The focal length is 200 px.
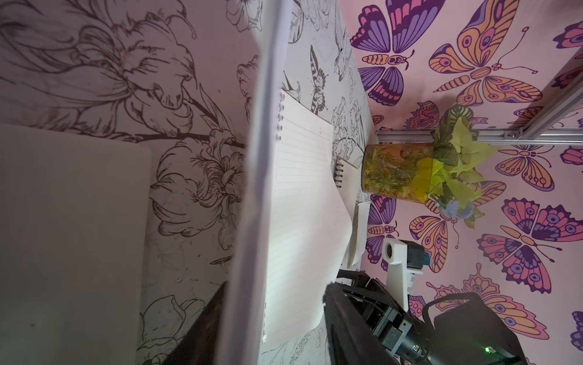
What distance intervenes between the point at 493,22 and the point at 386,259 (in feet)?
1.366

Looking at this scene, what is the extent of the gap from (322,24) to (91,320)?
361mm

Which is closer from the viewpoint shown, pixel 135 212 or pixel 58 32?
pixel 58 32

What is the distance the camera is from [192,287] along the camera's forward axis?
14.9cm

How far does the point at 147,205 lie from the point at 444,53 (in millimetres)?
572

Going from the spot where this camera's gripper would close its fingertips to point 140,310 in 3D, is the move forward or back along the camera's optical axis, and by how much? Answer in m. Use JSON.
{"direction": "forward", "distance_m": 0.025}

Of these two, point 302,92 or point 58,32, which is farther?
point 302,92

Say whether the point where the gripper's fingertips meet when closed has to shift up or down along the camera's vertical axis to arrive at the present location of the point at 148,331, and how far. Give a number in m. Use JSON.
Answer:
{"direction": "down", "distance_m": 0.038}

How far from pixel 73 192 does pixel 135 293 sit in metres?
0.062

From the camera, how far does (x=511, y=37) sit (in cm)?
36.5

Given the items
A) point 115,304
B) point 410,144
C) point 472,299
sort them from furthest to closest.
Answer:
point 410,144 > point 472,299 > point 115,304

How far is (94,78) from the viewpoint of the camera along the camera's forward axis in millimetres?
94

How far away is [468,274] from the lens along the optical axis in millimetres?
625

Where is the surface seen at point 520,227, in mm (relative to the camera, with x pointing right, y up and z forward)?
(692, -131, 590)

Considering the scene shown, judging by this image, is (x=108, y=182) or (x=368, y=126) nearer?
(x=108, y=182)

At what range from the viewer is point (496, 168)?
64.0 cm

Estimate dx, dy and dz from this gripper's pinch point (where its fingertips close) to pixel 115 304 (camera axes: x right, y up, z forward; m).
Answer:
(-0.089, -0.013, 0.014)

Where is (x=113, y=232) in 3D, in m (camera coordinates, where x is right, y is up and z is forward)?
(-0.087, -0.026, 0.105)

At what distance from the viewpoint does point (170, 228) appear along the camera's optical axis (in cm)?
13.1

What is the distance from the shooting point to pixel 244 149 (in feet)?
0.585

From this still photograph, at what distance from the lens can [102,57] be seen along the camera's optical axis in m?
0.095

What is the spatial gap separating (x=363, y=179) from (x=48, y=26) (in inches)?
25.01

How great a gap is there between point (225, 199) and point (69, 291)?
0.310ft

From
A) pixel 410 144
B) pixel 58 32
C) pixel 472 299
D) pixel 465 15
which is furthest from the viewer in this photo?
pixel 410 144

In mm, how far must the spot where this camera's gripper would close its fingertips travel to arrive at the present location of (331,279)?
318

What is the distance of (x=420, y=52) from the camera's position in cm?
42.8

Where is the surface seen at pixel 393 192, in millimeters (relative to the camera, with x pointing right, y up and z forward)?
(326, -36, 592)
